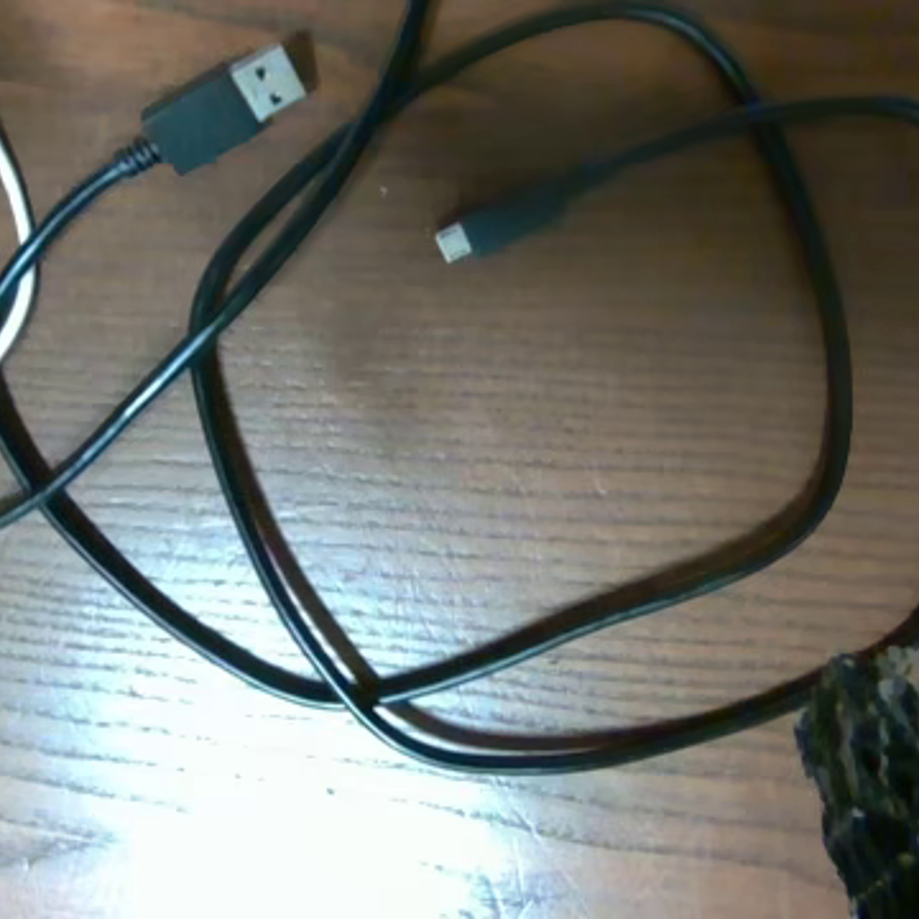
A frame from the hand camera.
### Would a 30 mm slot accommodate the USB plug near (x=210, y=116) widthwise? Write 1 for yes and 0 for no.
1

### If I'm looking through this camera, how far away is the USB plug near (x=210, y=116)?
0.177 m from the camera.

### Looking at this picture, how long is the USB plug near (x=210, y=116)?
It comes to about 0.034 m.

